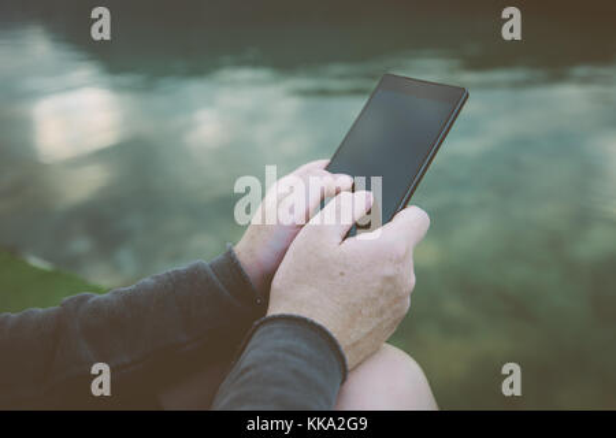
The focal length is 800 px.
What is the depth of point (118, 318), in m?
0.473
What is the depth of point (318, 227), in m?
0.480
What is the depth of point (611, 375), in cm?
66.9
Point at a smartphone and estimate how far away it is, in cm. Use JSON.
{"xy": [397, 140], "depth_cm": 58.5}
